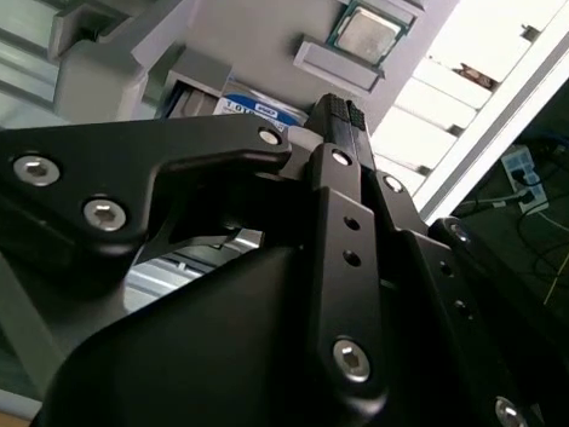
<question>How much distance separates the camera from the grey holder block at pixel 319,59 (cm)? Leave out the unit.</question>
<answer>30.2</answer>
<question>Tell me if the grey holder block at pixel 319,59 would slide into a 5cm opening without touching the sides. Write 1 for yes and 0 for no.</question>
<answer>1</answer>
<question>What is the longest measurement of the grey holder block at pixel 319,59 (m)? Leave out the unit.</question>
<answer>0.055</answer>
